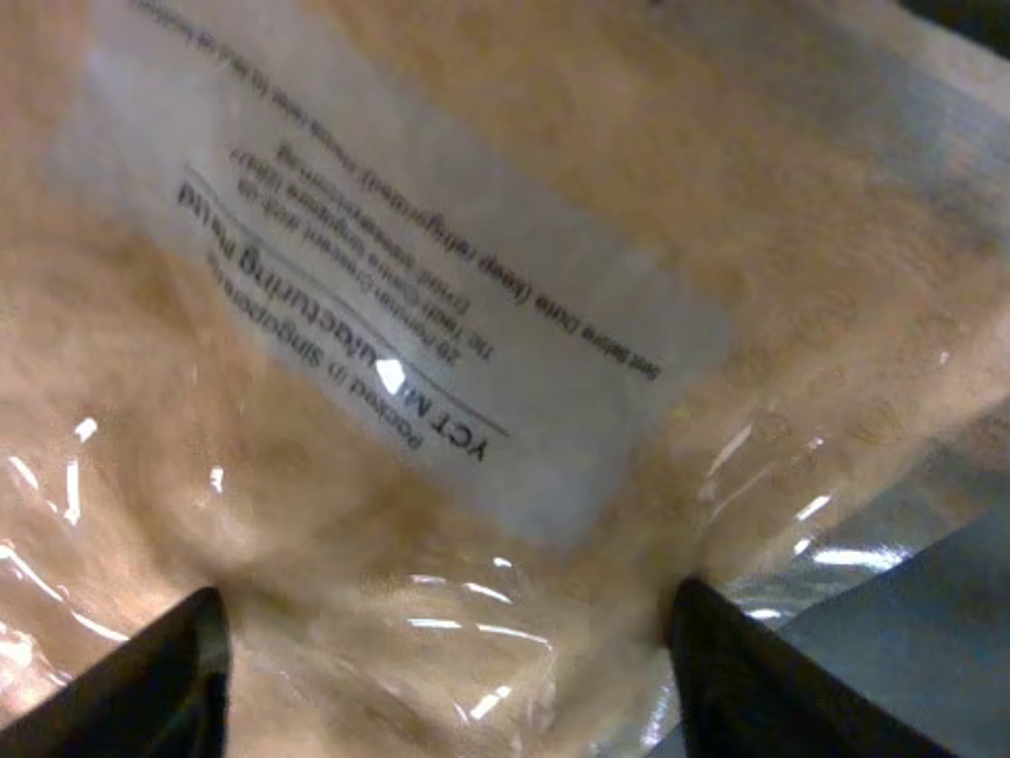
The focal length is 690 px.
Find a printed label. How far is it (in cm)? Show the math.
Location: (499, 335)
Edge pixels: (278, 355), (455, 125)
Span in the image = sqrt((455 - 278)^2 + (355 - 125)^2) = 290 px
True span: about 3.2 cm
Distance = focal length * true span / span in the image = 690 * 3.2 / 290 = 7.6 cm
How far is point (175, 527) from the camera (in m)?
0.09
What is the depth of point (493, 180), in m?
0.07
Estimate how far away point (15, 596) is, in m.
0.11
